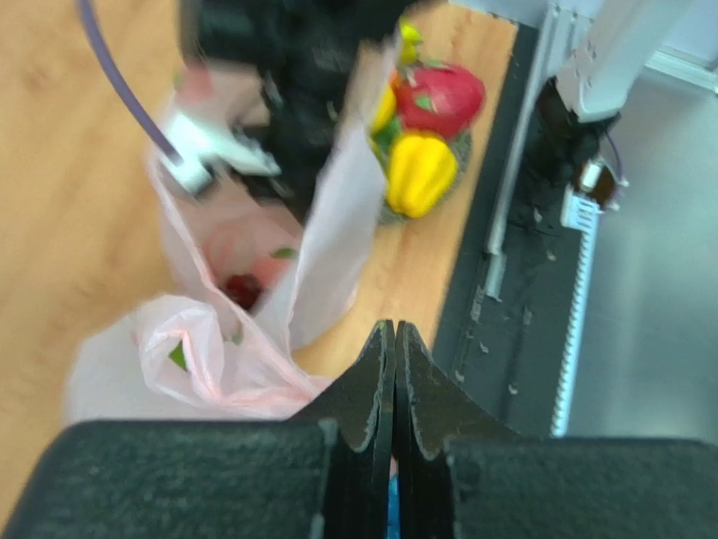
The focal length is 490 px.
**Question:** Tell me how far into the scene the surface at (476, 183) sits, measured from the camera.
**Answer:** 24.5 inches

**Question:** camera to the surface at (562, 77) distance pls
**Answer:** 19.1 inches

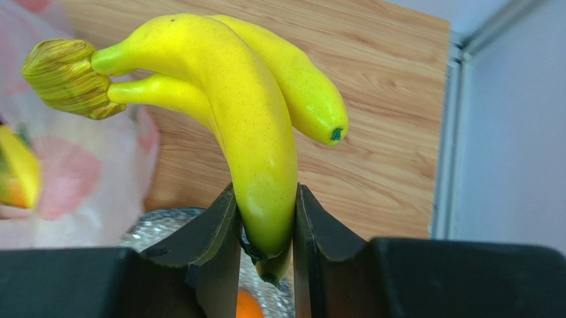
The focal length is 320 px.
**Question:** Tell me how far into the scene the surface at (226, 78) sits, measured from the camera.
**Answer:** 4.9 inches

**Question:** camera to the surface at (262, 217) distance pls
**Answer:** 4.6 inches

